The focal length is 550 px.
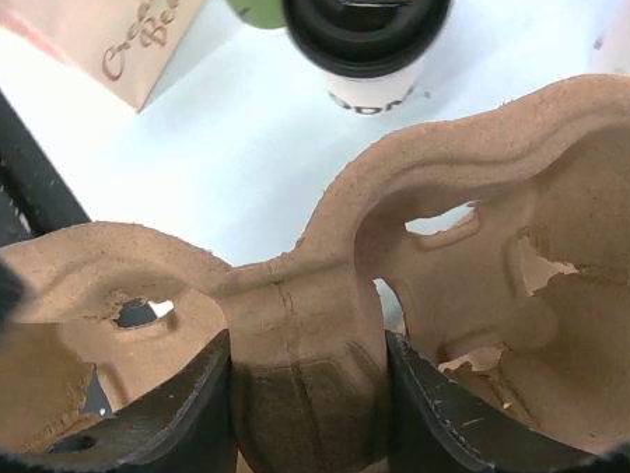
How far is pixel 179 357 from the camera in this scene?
0.16m

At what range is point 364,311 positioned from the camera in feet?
0.37

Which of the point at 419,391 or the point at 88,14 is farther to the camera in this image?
the point at 88,14

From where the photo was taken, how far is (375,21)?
0.897ft

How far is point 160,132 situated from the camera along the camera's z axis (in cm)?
40.9

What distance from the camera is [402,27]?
0.881 ft

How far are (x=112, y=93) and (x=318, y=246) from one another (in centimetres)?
31.8

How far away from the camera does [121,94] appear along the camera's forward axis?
385mm

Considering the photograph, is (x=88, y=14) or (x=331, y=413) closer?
(x=331, y=413)

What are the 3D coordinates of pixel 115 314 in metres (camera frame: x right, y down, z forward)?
(-0.050, 0.019, 0.135)

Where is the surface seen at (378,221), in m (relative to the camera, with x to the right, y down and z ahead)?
(0.015, -0.004, 0.130)

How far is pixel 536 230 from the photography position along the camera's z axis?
0.15 meters

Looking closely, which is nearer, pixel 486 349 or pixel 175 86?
pixel 486 349

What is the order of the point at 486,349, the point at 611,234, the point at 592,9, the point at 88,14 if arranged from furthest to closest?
the point at 592,9 → the point at 88,14 → the point at 486,349 → the point at 611,234

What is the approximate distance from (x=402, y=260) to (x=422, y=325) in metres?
0.02

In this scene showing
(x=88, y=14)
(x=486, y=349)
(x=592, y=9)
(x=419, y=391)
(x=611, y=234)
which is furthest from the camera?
(x=592, y=9)

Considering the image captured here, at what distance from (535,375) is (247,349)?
87 millimetres

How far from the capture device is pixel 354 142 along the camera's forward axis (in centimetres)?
38.8

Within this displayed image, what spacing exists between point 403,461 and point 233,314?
4.4cm

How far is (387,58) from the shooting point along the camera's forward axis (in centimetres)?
28.1

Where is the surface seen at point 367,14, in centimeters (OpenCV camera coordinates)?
(2.6, -10.9, 27.4)

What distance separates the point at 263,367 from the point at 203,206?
29.9cm

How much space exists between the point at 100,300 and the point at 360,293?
60 millimetres
